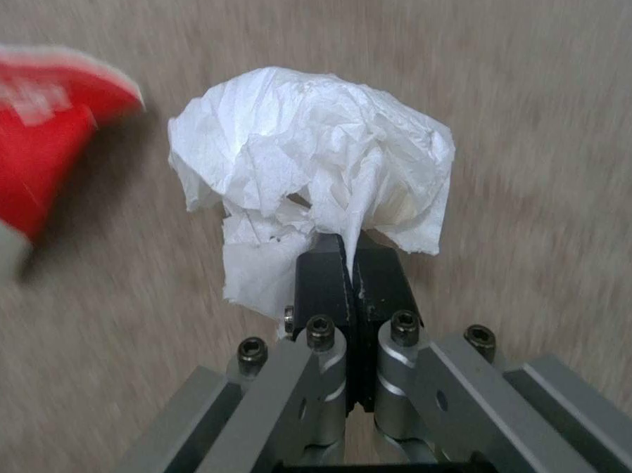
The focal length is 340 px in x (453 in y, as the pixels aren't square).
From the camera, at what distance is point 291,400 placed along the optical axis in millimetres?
73

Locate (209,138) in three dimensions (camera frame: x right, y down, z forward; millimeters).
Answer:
(-47, -32, 151)

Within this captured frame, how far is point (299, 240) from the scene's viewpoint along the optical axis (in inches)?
5.55

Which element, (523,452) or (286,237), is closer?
(523,452)

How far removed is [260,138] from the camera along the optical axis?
0.14 meters

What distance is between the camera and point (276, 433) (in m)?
0.07

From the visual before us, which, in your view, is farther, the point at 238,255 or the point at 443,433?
the point at 238,255

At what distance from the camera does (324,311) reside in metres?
0.10

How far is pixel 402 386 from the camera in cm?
9.1

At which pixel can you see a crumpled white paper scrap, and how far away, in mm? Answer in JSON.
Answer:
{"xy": [310, 153], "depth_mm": 138}

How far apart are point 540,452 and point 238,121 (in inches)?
5.22

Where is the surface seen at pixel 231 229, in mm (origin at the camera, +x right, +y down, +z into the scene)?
(-37, -2, 151)

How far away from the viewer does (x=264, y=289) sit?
14.5cm

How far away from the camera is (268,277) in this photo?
0.14 m

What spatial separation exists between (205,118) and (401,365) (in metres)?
0.12

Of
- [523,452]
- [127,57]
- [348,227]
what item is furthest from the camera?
[127,57]

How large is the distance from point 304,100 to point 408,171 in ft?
0.16
